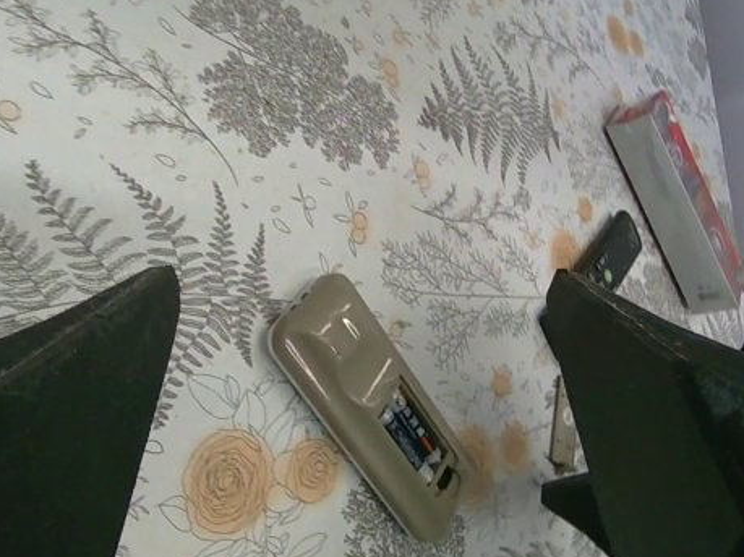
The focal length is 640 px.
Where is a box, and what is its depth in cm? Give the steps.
Position in the image: (671, 191)
Endpoints: (633, 105), (726, 309)
Apparent size = √((726 − 633)² + (309 − 105)²) = 224 px
Physical size ≈ 19.6 cm
Depth = focal length × physical size ÷ apparent size = 640 × 19.6 ÷ 224 = 56.0 cm
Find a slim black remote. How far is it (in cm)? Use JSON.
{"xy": [611, 253], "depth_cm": 46.8}
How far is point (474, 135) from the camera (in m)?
0.40
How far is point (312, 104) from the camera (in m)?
0.31
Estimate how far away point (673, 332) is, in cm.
10.3
